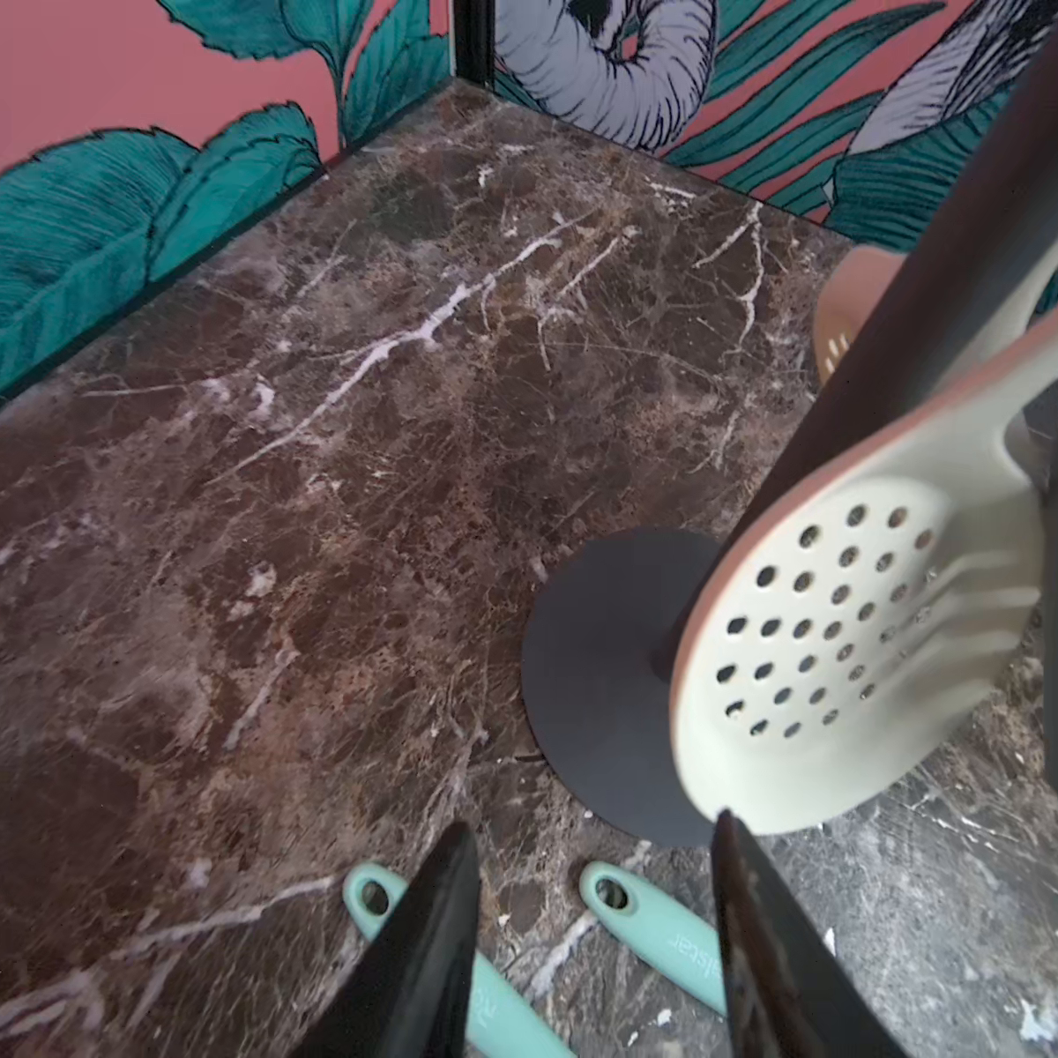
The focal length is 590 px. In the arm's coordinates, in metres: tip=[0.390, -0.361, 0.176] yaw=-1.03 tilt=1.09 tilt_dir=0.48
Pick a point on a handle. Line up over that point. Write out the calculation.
Handle: pixel (661, 931)
Where the gripper would land: (547, 917)
Gap right in the image ~ 0.040 m
Gap up in the image ~ -0.004 m
Image right, in the arm's axes = (cos(yaw), sin(yaw)) = (cos(-1.03), sin(-1.03)) = (0.515, -0.857)
Image up, in the arm's axes = (-sin(yaw), cos(yaw)) = (0.857, 0.515)
Move = gap right * image right + gap up * image up = 0.040 * (0.515, -0.857) + (-0.004) * (0.857, 0.515) = (0.017, -0.036) m
Goal = tip + move = (0.390, -0.361) + (0.017, -0.036) = (0.407, -0.397) m
Distance to move = sqrt(0.017**2 + (-0.036)**2) = 0.040 m
Already lined up (within 0.02 m)? 0.040 >= 0.02, so no
